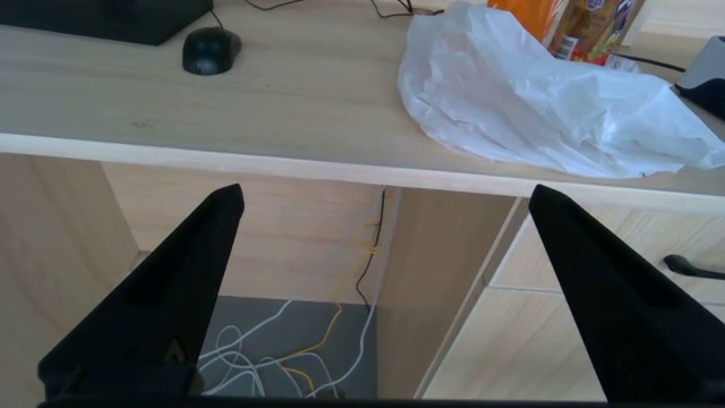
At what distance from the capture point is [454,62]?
12.28 inches

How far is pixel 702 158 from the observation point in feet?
0.768

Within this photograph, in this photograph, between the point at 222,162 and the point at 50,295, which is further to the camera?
the point at 50,295

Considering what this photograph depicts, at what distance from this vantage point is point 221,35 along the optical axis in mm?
401

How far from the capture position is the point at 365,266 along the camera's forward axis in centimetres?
109.1

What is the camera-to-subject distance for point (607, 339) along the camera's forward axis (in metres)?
0.090

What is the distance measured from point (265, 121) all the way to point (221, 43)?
0.134m

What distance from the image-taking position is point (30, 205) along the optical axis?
26.89 inches

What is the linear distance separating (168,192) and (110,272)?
0.838 feet

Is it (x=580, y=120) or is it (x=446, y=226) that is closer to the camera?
(x=580, y=120)

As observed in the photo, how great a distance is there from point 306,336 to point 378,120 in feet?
3.049

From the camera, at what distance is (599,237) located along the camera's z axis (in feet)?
0.329

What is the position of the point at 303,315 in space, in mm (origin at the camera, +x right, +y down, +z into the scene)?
(-192, 317, 1180)

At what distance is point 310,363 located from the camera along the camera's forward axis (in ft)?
3.587

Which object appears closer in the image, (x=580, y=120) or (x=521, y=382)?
(x=580, y=120)

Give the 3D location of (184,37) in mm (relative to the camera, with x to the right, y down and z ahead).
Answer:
(-219, -215, 450)

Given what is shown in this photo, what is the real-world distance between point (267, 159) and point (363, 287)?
2.933 feet
